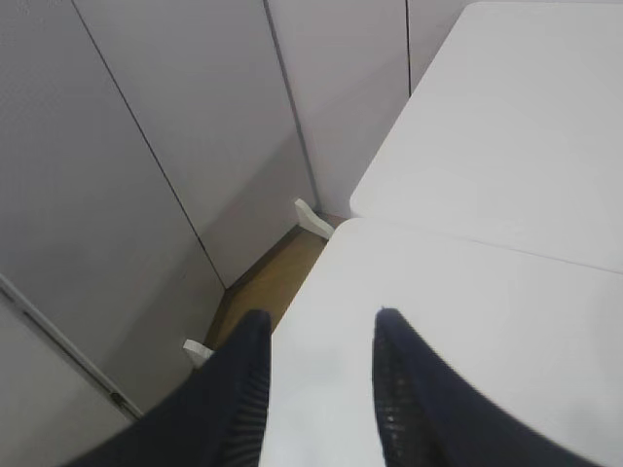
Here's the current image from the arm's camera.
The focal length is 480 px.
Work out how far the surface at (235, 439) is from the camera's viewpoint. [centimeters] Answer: 7.6
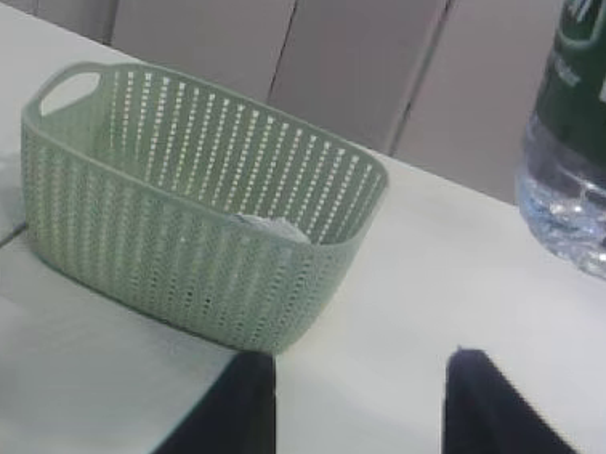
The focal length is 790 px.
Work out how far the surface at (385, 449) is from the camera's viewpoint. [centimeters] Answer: 45.4
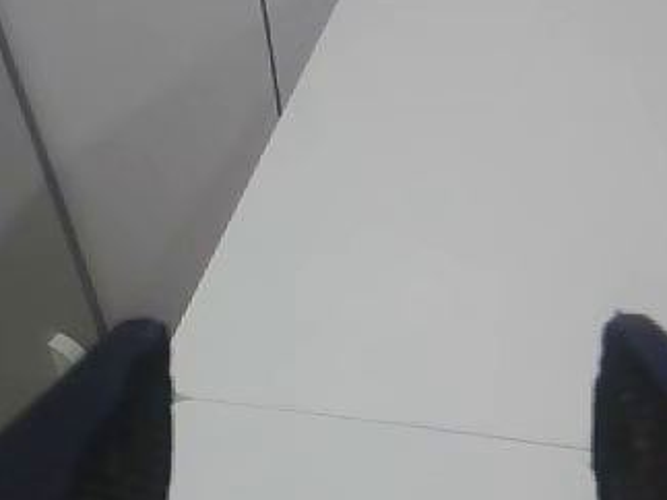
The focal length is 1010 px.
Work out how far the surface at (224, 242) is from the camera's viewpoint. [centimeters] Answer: 68.7
